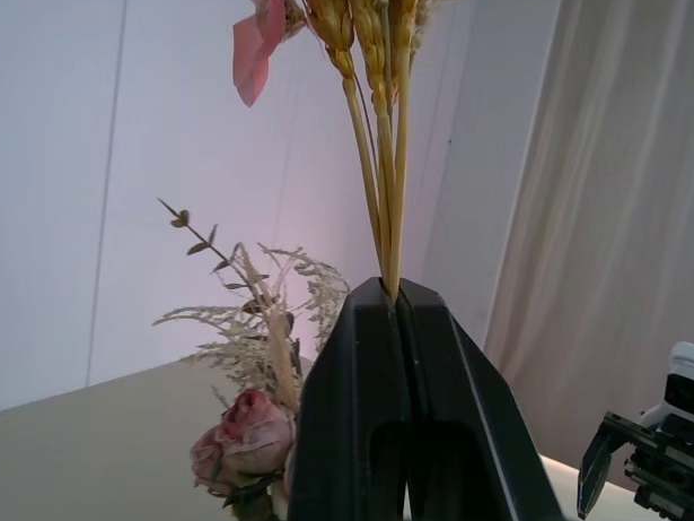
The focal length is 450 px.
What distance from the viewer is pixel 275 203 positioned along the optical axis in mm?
931

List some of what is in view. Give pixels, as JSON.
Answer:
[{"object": "stems", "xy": [385, 159]}, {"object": "red bloom", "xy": [256, 45]}]

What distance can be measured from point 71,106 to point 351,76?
58.4cm

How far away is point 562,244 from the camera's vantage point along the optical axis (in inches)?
55.28

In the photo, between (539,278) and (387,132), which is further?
(539,278)

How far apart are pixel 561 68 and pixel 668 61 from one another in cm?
27.5

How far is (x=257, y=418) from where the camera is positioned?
0.681 feet

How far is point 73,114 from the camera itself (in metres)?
0.567

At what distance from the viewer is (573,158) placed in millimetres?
1371

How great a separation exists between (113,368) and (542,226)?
1268 mm

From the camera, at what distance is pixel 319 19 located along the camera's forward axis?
10.1 cm

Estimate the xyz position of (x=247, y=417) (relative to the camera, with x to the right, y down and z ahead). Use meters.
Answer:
(-0.047, 0.074, 0.209)

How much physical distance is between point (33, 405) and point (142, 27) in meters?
0.547

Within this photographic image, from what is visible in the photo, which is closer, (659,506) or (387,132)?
(387,132)

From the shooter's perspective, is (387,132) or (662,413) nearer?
(387,132)

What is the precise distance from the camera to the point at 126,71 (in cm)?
61.2

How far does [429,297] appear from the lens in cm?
7.9

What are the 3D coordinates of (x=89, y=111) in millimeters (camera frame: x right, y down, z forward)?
(-342, -198, 582)
